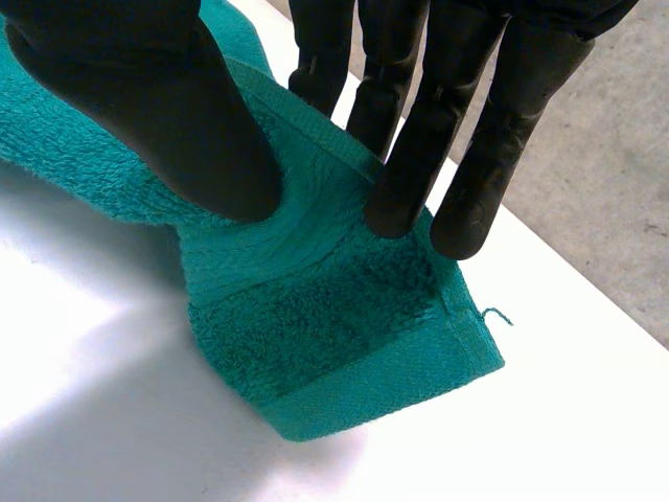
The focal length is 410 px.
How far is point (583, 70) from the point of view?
0.549 meters

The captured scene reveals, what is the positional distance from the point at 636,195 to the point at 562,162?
10.2 cm

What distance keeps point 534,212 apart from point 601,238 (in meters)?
0.097

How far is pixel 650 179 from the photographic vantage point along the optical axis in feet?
1.780

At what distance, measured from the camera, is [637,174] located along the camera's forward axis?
0.549 meters

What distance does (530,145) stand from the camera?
607 millimetres

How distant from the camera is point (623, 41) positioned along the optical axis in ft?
1.707

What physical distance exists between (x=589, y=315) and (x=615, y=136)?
24.4 cm

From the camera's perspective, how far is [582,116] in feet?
1.849

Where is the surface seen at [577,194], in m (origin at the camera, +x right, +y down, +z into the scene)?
(0.357, -0.077, 0.591)

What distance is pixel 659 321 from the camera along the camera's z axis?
0.581 m

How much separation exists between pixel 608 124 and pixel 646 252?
185mm

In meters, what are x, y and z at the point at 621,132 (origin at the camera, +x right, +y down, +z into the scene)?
(0.389, -0.154, 0.546)

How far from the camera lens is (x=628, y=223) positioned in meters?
0.569
